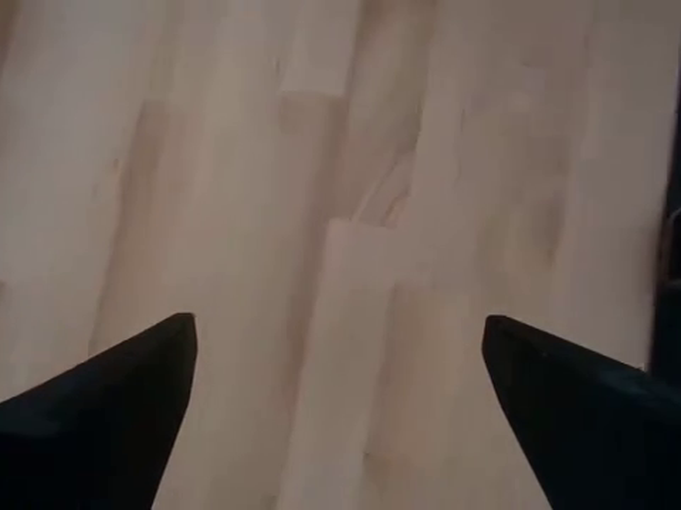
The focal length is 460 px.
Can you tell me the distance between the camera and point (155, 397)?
8.0 centimetres

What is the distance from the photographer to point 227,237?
0.958ft

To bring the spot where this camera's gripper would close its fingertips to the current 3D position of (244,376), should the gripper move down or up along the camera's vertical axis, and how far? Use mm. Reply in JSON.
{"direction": "down", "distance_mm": 56}

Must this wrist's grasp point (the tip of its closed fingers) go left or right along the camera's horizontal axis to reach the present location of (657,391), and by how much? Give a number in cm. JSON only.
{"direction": "right", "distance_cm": 4.6}

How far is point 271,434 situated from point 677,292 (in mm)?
246

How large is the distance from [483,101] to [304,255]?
0.493 ft

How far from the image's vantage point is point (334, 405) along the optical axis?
0.279 meters

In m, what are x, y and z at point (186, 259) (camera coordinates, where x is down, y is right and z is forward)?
(0.003, -0.100, 0.291)

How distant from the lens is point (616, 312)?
283mm

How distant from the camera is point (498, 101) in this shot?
0.299 meters

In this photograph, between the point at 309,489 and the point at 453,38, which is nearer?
the point at 309,489

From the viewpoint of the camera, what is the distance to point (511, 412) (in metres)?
0.096

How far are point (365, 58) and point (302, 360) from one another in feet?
0.654

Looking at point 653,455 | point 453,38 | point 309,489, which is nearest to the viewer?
point 653,455

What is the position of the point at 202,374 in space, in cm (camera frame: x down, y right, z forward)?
(7.6, -8.7, 28.3)

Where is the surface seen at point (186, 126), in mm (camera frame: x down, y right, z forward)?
(-86, -103, 301)

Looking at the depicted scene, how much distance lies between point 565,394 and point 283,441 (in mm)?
228

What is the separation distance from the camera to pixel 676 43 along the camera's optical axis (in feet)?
1.006

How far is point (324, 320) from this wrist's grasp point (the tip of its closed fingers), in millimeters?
177

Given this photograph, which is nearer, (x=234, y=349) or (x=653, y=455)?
(x=653, y=455)

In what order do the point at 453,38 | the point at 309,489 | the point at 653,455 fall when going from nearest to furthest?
the point at 653,455 → the point at 309,489 → the point at 453,38

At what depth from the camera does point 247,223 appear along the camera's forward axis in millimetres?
293

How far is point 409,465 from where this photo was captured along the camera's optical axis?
0.901ft

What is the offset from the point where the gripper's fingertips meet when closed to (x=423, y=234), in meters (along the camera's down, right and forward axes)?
(-0.033, 0.049, 0.180)

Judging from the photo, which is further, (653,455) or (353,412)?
(353,412)

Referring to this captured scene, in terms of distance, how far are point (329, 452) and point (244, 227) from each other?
0.149 meters

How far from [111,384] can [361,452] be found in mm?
237
